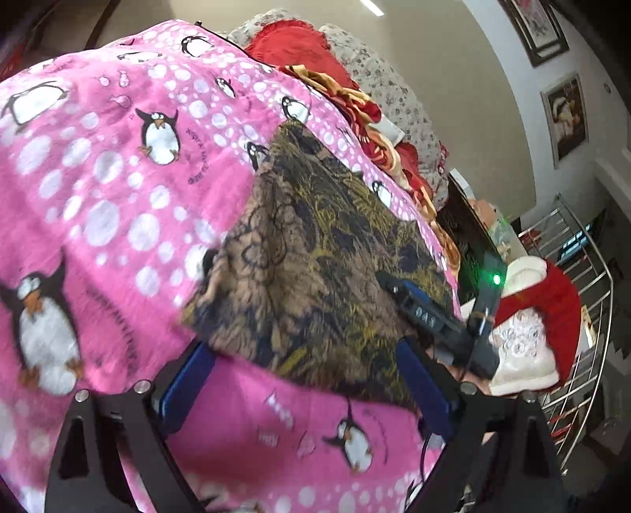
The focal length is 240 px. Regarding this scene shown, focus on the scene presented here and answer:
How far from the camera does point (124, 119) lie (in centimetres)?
10.0

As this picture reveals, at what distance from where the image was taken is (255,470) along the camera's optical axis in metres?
0.086

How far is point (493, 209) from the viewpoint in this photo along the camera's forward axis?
4.542ft

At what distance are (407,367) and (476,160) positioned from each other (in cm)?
187.9

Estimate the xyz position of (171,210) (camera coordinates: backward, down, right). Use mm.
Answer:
(-118, -33, -75)

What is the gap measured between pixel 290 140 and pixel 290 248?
0.143 m

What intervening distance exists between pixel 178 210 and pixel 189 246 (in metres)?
0.024

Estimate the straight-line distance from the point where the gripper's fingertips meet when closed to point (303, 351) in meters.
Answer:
0.015

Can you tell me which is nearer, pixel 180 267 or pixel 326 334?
pixel 180 267

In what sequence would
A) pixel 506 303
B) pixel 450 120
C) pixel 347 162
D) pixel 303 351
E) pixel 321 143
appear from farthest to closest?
pixel 450 120 → pixel 506 303 → pixel 347 162 → pixel 321 143 → pixel 303 351

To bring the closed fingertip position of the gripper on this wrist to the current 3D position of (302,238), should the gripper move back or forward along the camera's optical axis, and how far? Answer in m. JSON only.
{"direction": "forward", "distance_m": 0.050}

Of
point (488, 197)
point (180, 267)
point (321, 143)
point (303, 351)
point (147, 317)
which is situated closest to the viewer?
point (147, 317)

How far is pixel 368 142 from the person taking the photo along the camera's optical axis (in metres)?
0.436

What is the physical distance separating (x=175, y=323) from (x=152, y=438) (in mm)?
61

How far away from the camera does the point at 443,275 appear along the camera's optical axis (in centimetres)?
42.9

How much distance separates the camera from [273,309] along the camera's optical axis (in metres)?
0.133

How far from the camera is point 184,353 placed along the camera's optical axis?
0.086 m

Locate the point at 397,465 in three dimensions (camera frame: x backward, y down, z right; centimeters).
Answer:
(-14.7, 17.0, 8.0)

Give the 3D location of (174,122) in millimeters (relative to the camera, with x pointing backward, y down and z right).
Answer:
(-135, -108, -97)

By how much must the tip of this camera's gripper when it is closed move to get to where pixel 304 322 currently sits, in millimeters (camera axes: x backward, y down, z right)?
(-15, -2, 0)

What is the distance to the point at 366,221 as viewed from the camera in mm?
292

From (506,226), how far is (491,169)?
18.37 inches

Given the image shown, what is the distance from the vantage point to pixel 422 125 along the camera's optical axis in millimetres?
899

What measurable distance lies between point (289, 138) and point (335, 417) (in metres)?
0.261

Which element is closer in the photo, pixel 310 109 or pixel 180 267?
pixel 180 267

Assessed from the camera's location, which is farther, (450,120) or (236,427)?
(450,120)

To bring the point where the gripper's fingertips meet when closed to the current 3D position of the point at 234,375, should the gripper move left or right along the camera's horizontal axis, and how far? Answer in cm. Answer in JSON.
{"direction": "left", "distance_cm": 3.5}
